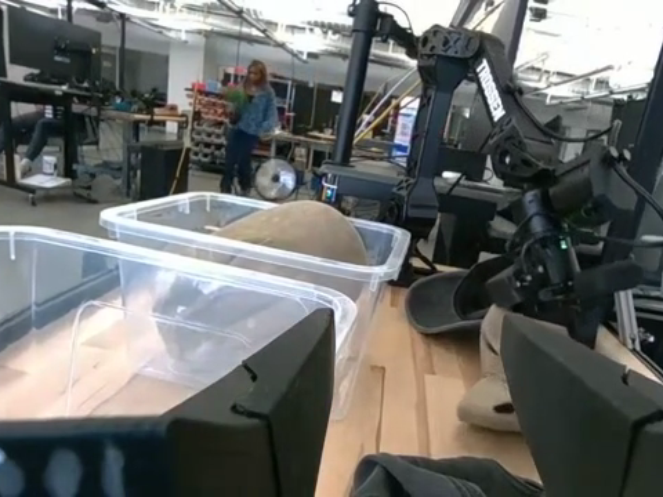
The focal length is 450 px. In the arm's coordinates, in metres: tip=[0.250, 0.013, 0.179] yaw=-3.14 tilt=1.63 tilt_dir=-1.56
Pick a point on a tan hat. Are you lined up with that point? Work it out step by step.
Tan hat: at (485, 409)
Where the gripper would land if lowered straight down: below the picture
Offset right in the picture ≈ 0.099 m
Offset up in the picture ≈ 0.213 m
Picture right, in the arm's axes = (cos(yaw), sin(yaw)) = (cos(-3.14), sin(-3.14)) = (-1.000, -0.002)
Picture up, in the arm's axes = (-sin(yaw), cos(yaw)) = (0.002, -1.000)
Move = offset right × picture right + offset up × picture up = 0.099 × (-1.000, -0.002) + 0.213 × (0.002, -1.000) = (-0.099, -0.213) m
Goal = tip + move = (0.250, 0.013) + (-0.099, -0.213) = (0.151, -0.200) m
Length of the move = √((-0.099)² + (-0.213)²) = 0.235 m
Lined up (within 0.02 m)? 0.235 ≥ 0.02, so no
